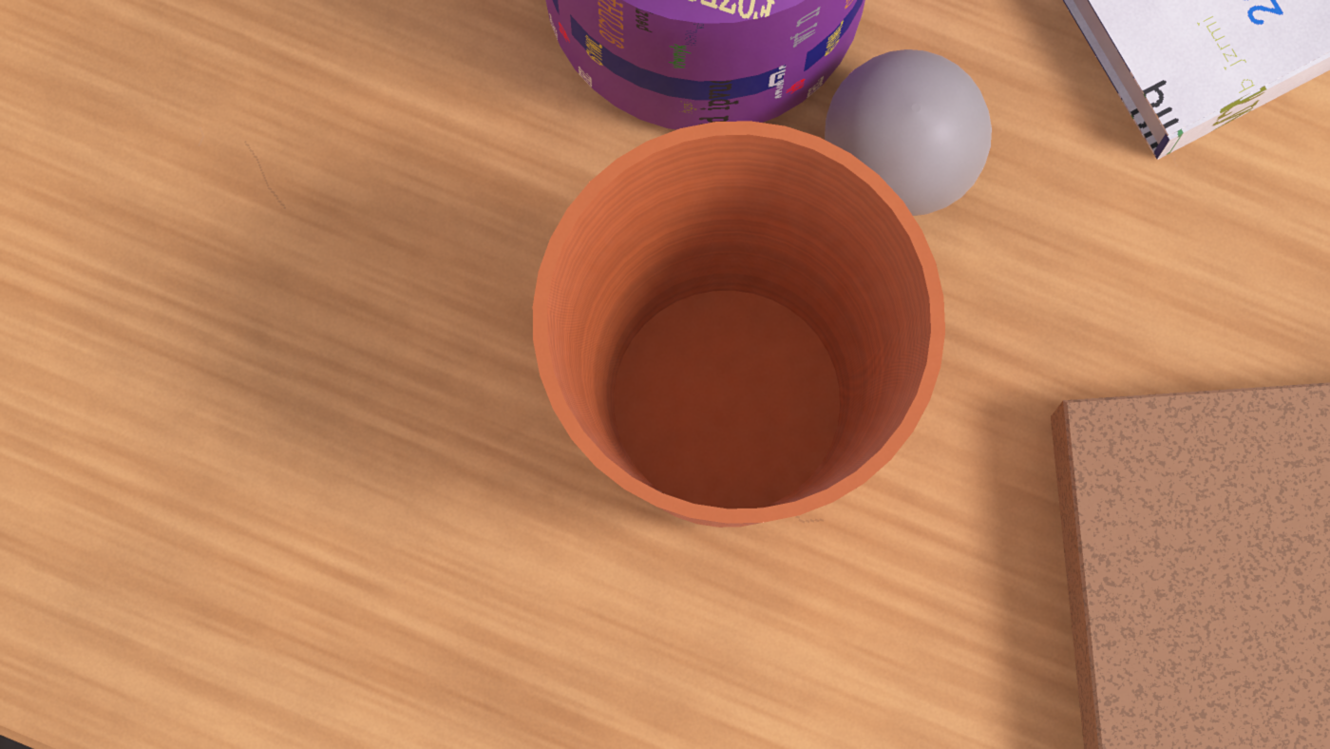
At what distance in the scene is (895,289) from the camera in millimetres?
580

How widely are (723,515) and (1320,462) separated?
159 millimetres

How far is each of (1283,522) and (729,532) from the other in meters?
0.130

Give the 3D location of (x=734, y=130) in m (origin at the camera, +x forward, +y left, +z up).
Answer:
(0.564, -0.015, 0.052)

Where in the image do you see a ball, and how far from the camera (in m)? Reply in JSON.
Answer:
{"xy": [913, 125], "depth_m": 0.618}

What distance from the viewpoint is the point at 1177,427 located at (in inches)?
24.47

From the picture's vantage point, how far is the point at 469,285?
650mm

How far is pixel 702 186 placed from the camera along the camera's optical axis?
0.587 metres

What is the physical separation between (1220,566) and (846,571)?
87 millimetres

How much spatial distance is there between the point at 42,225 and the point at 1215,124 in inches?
11.36

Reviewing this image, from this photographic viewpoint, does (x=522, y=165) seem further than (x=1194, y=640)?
Yes

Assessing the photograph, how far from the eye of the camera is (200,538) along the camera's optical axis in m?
0.636

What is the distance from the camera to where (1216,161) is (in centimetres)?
65.7

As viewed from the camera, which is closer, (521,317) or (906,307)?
(906,307)

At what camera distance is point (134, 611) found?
0.632 m

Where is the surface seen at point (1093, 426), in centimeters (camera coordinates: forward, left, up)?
(62.1, -10.0, -1.2)

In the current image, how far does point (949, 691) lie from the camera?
2.066ft
